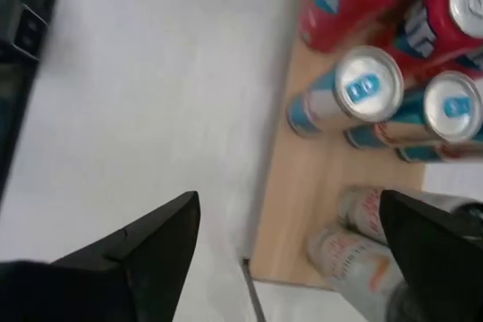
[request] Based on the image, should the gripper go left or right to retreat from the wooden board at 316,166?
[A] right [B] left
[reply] B
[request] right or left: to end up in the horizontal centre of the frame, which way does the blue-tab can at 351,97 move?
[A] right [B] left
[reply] B
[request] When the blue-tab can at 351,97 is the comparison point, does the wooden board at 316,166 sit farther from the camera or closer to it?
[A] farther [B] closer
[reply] A
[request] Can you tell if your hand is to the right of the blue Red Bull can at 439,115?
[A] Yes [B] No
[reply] B
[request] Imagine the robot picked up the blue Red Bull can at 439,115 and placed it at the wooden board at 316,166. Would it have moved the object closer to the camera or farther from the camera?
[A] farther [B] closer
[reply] A
